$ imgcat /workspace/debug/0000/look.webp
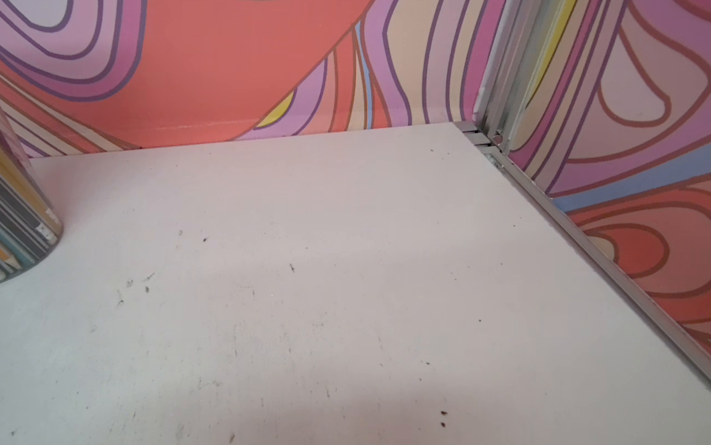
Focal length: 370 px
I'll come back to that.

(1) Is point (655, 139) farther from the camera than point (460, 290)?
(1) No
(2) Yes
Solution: 2
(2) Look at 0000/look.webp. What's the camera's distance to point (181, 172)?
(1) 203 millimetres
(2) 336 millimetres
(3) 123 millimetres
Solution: 2
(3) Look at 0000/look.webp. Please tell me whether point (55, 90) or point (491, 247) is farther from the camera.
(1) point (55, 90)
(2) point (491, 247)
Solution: 1
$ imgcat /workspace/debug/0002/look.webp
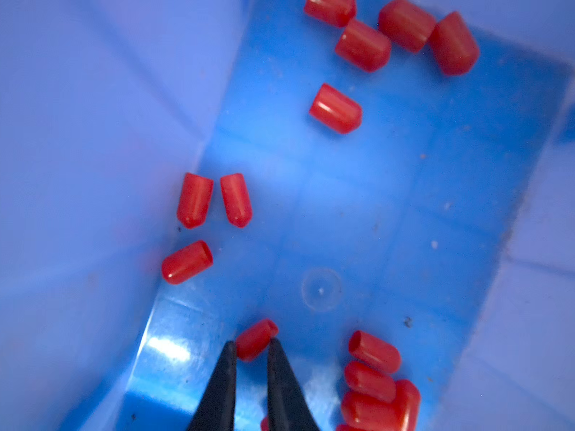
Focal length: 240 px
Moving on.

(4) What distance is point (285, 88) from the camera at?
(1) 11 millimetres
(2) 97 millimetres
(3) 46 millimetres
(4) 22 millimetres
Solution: 2
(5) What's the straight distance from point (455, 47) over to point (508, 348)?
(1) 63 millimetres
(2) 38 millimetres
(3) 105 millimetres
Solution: 3
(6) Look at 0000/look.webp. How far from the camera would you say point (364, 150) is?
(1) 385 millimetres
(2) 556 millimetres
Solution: 1
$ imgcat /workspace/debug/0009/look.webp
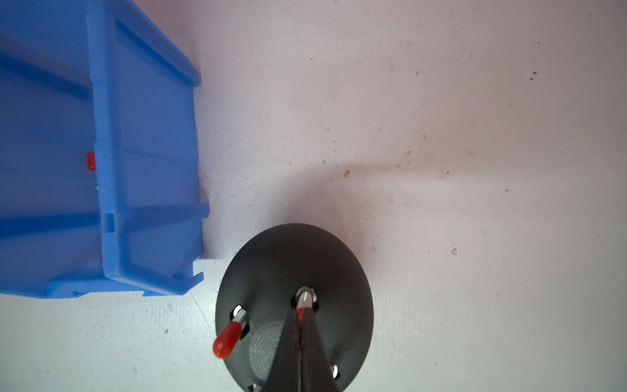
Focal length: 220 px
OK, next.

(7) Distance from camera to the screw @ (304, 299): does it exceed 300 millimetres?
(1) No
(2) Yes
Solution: 1
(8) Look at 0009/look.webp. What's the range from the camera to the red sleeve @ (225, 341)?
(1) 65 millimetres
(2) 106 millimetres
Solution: 2
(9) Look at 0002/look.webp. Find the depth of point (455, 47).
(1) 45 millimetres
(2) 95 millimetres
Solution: 2
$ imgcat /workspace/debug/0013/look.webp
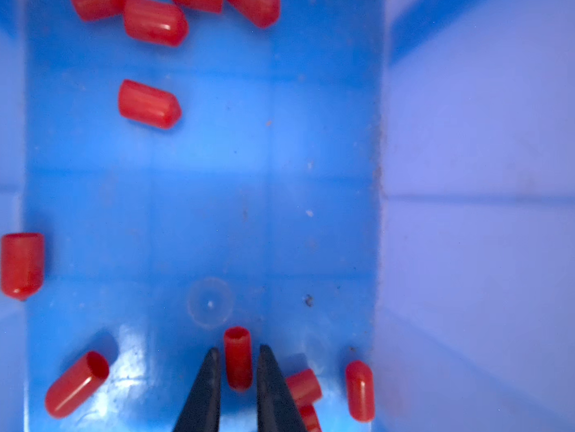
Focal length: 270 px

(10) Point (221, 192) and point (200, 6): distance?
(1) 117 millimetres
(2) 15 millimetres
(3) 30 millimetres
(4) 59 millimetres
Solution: 4
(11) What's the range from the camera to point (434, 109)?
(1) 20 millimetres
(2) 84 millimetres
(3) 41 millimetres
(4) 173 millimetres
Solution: 2
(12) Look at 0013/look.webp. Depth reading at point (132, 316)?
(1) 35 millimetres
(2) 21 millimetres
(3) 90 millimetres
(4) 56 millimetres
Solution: 3
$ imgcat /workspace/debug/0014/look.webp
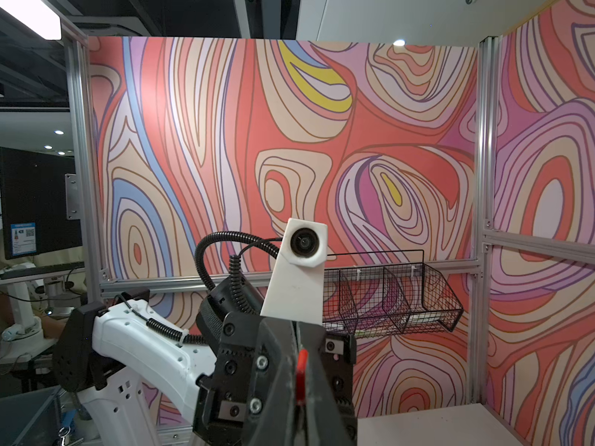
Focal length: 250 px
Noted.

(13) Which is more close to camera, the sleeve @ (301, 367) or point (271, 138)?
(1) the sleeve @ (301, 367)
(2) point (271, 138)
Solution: 1
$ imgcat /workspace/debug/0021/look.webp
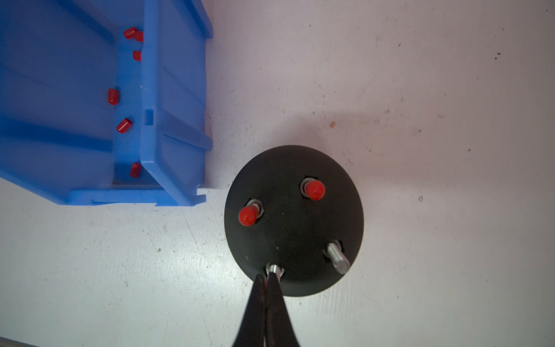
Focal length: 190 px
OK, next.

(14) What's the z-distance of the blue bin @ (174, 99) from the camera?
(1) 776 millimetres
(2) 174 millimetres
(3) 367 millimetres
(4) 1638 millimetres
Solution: 2
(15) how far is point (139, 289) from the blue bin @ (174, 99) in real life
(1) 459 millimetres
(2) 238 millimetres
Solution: 2
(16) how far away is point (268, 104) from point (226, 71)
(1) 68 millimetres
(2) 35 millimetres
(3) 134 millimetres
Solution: 1
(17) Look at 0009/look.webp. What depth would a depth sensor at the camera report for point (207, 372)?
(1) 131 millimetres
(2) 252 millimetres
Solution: 2
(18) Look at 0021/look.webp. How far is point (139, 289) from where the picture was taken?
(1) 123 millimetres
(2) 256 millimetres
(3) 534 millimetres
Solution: 2
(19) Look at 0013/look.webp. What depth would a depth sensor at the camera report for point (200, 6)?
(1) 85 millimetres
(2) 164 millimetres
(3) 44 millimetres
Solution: 1
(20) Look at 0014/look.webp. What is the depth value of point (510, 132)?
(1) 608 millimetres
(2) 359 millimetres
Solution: 1
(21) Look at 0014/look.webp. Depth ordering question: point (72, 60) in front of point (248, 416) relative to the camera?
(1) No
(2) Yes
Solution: 1
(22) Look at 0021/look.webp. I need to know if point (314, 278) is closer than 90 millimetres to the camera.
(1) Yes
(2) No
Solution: 2
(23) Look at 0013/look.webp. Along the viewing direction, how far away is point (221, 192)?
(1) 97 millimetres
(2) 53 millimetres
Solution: 1
